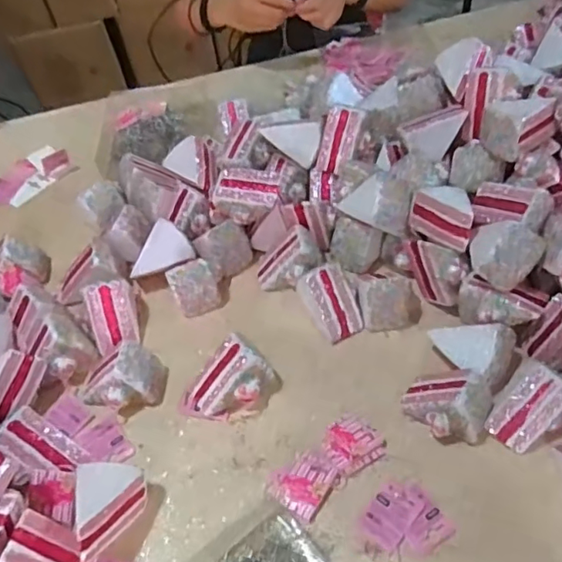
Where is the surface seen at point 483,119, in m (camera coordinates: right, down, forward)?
(0.261, -0.207, 0.724)

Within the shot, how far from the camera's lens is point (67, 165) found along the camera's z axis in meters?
1.000

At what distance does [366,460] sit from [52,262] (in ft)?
1.783

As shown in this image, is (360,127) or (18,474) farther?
(360,127)

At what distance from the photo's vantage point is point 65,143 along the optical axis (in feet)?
3.670

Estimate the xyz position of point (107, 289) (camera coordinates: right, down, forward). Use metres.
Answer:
(-0.213, 0.012, 0.709)

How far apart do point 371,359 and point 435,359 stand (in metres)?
0.076

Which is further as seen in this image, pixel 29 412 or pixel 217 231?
pixel 217 231

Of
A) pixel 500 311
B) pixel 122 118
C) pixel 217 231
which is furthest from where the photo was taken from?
pixel 122 118

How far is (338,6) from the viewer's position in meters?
1.125

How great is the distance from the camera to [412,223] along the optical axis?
0.711 m

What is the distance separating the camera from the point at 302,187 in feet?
2.799

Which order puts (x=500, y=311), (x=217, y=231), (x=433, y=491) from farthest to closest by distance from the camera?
1. (x=217, y=231)
2. (x=500, y=311)
3. (x=433, y=491)

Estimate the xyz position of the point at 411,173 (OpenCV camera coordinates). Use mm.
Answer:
(169, -137, 730)

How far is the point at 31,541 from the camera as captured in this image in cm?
50.1

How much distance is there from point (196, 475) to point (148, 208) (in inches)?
15.99

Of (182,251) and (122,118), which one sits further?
(122,118)

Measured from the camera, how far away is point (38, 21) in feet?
7.561

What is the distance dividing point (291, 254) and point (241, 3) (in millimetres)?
608

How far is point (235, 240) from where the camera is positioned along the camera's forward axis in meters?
0.759

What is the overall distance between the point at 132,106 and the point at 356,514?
865 mm

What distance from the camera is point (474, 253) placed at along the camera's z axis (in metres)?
0.636

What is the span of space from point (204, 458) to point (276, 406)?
9.7 cm
